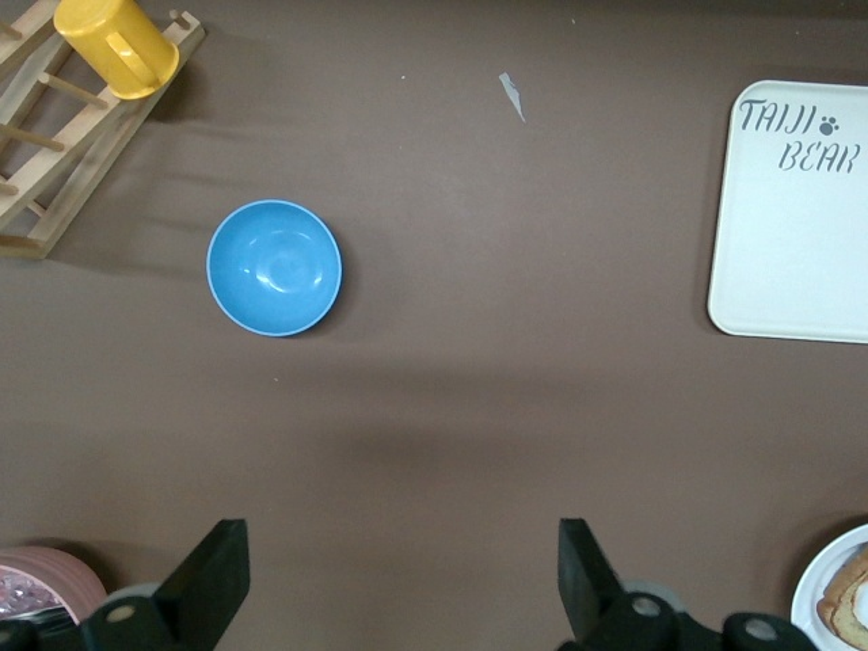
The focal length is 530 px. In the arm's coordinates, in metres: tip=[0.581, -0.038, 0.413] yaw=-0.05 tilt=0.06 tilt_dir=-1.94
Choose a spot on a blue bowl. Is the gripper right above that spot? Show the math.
Blue bowl: pixel (273, 251)
Spot straight below the gripper: (436, 332)
Gap right in the picture ≈ -0.171 m
Gap up in the picture ≈ 0.091 m
Picture right, in the arm's axes = (cos(yaw), sin(yaw)) = (cos(-0.05), sin(-0.05)) = (0.999, -0.050)
Picture up, in the arm's axes = (-sin(yaw), cos(yaw)) = (0.050, 0.999)
Move = gap right · picture right + gap up · picture up = -0.171 · (0.999, -0.050) + 0.091 · (0.050, 0.999) = (-0.166, 0.099) m
Target = tip + move = (0.581, -0.038) + (-0.166, 0.099) = (0.415, 0.061) m
Distance to move = √((-0.166)² + 0.099²) = 0.193 m
Lined up (within 0.02 m)? 0.193 ≥ 0.02, so no
